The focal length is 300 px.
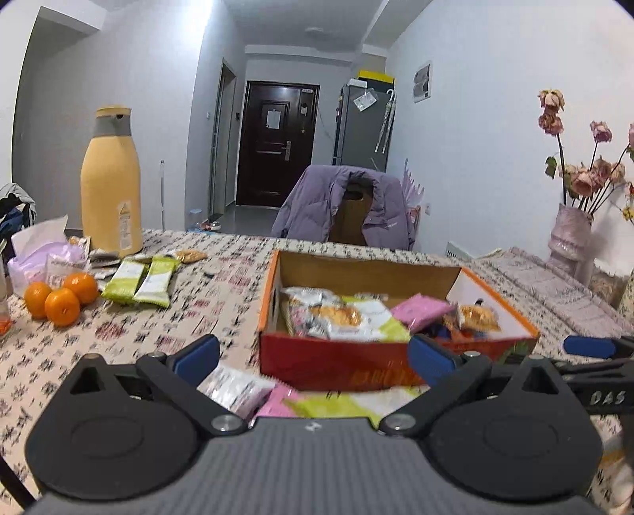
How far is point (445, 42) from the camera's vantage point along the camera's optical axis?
1.533 meters

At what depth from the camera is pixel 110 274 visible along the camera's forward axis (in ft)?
1.328

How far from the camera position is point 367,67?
3.149 m

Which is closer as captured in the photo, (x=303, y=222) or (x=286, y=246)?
(x=286, y=246)

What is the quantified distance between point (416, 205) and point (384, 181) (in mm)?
1044

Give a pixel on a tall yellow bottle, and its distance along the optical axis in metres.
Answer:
(111, 186), 0.454 metres

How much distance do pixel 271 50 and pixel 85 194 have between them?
448.4 centimetres

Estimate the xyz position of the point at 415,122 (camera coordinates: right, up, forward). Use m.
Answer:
(0.852, 1.198, 2.200)

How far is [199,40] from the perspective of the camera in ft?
6.591

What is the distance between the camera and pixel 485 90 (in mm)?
1188

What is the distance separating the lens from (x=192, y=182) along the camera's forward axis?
272.2cm

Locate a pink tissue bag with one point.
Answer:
(44, 258)

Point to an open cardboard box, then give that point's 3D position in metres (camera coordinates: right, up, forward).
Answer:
(396,359), at (0.077, -0.089, 0.261)

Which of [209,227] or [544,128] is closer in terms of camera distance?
[544,128]

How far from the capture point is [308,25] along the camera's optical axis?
113.33 inches

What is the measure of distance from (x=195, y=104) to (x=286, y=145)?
226.5cm

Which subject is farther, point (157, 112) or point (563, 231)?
point (157, 112)

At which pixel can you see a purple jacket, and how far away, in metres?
(316, 201), 1.241 metres

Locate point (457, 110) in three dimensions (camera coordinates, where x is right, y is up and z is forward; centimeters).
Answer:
(88.9, 95.6, 151.0)

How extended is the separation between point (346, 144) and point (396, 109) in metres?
0.665

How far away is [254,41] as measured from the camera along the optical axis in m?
3.455
